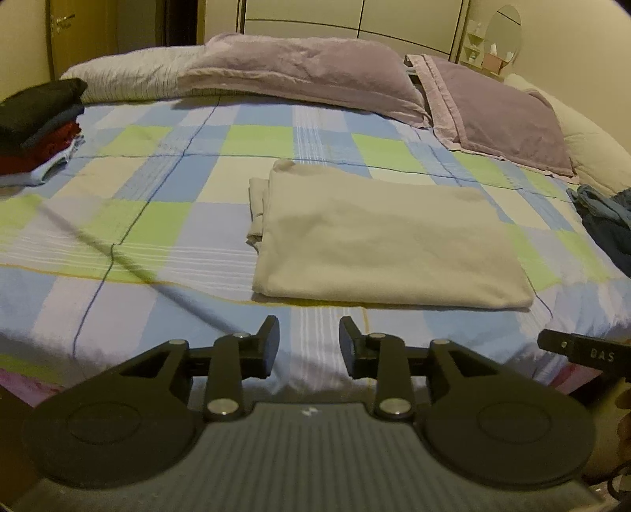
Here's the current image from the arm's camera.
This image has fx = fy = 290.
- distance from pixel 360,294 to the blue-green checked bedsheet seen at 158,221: 28.0 cm.
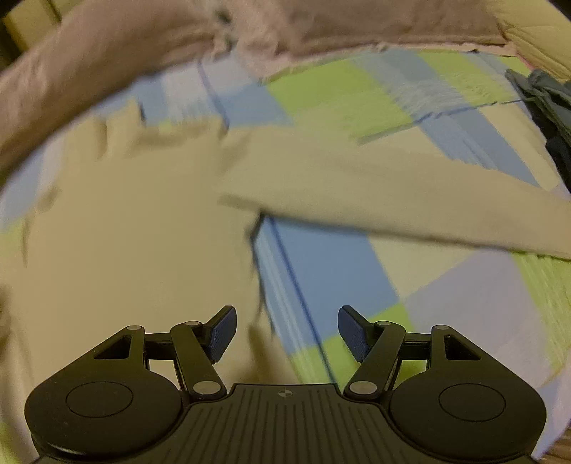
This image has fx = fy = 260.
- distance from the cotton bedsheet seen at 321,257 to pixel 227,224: 9.0 cm.
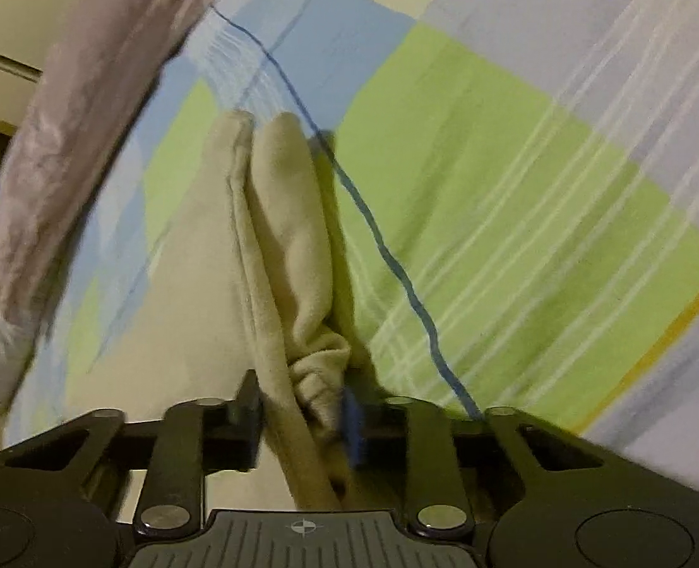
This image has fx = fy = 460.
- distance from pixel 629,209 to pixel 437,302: 6.3 cm.
